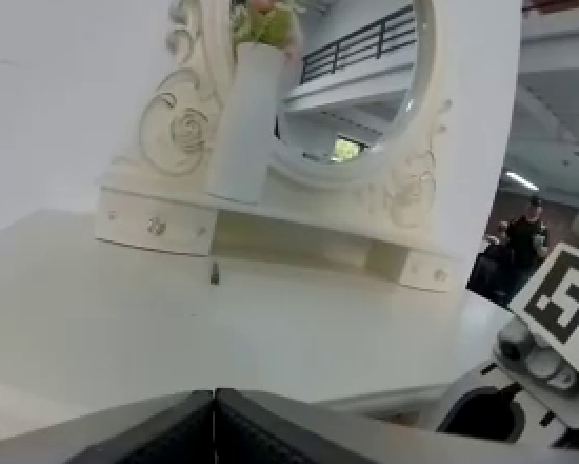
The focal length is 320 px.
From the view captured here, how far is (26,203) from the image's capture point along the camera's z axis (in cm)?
44.5

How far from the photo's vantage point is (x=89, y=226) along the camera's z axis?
439 mm

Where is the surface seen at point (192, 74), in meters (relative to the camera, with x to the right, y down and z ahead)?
(-0.154, -0.269, 0.490)

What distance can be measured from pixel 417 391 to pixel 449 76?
0.71m

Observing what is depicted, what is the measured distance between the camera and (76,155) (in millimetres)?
466

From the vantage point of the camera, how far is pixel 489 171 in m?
0.90

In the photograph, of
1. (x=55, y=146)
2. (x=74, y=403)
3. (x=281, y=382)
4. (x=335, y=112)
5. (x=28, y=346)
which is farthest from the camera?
(x=335, y=112)

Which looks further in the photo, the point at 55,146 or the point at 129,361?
the point at 55,146

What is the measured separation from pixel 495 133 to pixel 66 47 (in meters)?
1.08

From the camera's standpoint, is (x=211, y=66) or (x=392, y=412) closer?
(x=392, y=412)

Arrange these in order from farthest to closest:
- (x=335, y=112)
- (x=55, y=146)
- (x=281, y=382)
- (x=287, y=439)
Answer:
(x=335, y=112)
(x=55, y=146)
(x=281, y=382)
(x=287, y=439)

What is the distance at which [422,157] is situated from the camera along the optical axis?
0.73m

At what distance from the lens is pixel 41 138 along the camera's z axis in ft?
1.42

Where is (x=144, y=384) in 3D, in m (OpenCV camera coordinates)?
(-0.089, 0.099, 0.174)

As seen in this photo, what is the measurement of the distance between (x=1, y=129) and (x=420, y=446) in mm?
667

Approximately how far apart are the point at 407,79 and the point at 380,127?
147 millimetres

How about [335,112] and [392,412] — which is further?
[335,112]

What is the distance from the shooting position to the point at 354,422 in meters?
0.08

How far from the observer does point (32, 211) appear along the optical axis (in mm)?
452

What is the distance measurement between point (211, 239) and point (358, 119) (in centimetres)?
44.1

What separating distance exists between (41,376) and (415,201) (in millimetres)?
764

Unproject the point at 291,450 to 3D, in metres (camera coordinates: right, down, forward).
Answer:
(0.003, 0.052, 0.068)

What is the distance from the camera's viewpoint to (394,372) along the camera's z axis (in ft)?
0.99
